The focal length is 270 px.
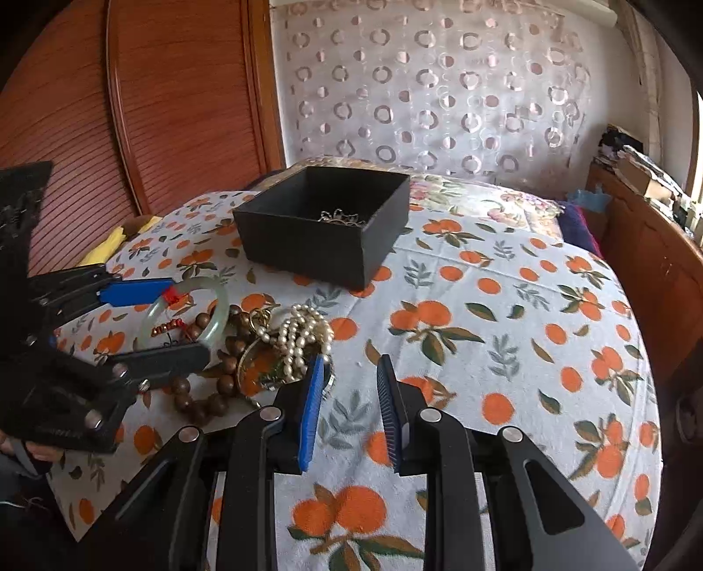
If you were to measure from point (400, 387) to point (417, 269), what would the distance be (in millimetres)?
150

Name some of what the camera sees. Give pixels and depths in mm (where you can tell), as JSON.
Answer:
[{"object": "pearls", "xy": [303, 334], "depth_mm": 164}, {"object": "yellow cloth", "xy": [108, 244]}, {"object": "orange-print sheet", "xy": [505, 330], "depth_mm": 173}]

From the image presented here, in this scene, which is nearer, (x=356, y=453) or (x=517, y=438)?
(x=517, y=438)

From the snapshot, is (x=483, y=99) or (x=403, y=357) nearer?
(x=403, y=357)

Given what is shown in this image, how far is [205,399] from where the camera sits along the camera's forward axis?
0.483 feet

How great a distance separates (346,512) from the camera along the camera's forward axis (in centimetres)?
9.9

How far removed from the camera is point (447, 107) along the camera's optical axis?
57.84 inches

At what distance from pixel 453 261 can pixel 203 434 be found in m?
0.233

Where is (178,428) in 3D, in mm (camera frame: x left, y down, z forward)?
(109, 84, 130)

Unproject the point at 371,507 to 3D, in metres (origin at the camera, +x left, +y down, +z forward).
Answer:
(-0.010, 0.101, 0.101)

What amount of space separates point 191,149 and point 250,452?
1142mm

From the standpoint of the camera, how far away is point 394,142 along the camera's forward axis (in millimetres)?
1795

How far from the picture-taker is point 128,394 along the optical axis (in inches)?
3.18

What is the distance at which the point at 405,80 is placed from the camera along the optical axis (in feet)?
4.690

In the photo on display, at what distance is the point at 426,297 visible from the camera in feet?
0.671

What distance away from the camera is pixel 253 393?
152 mm

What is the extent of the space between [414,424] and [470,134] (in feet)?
6.749

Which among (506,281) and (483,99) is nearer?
(506,281)
